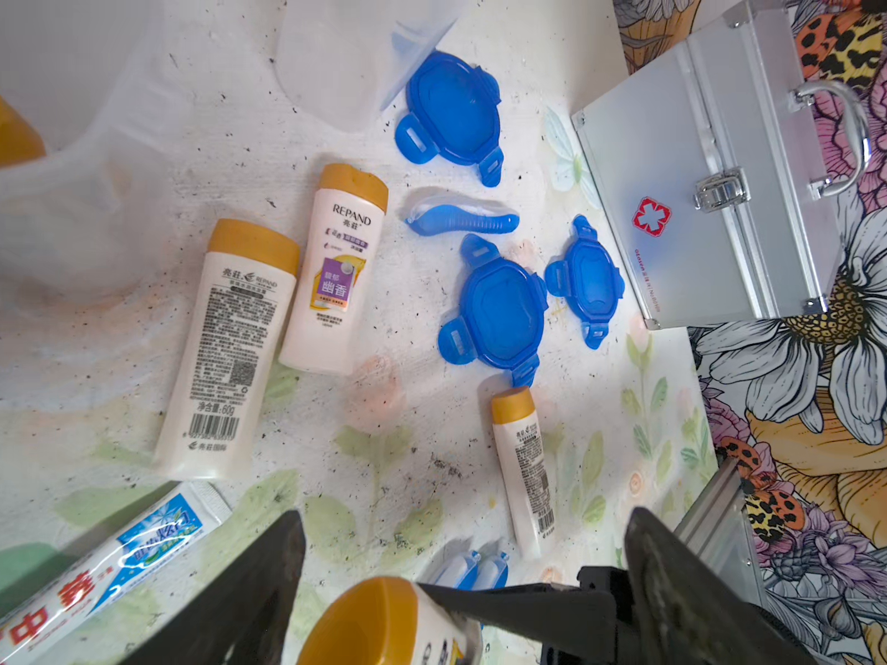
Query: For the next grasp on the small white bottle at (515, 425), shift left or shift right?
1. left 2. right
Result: 2.
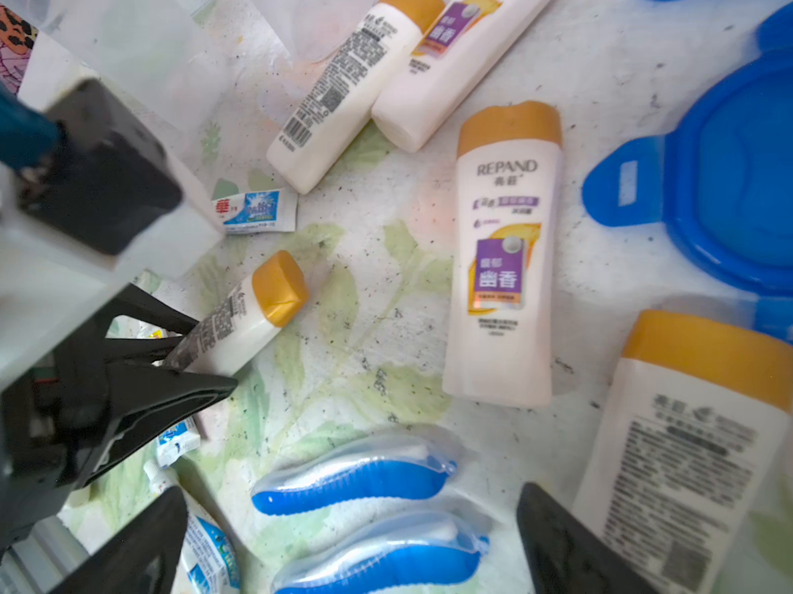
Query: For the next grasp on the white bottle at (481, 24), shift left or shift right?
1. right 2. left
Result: 1.
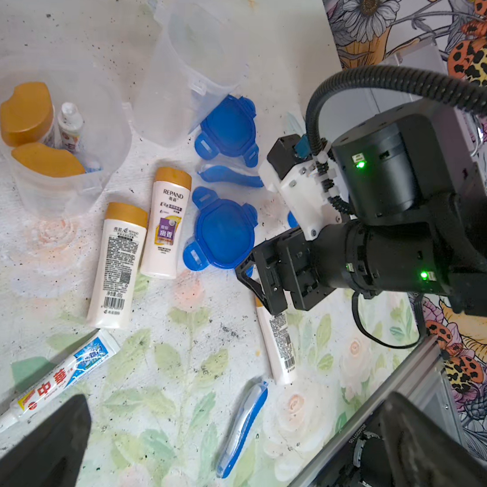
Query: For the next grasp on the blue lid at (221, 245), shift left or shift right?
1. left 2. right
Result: 1.
